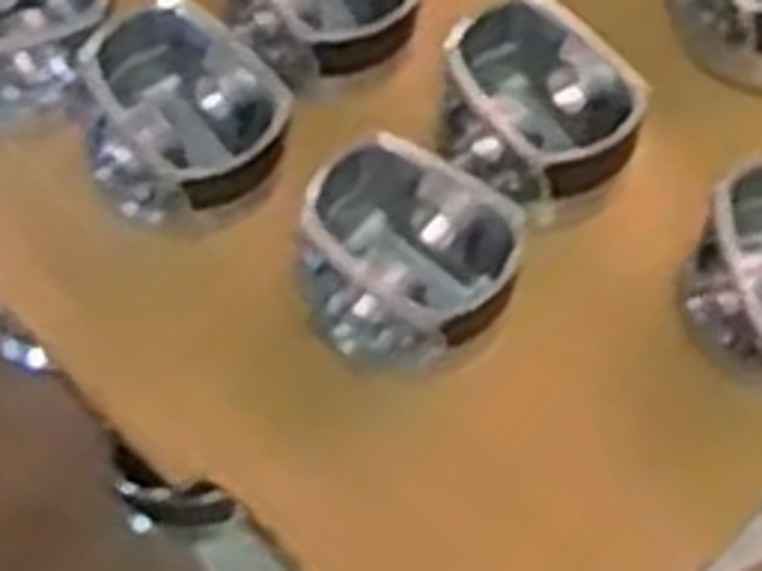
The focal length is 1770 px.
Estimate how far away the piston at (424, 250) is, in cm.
62.8
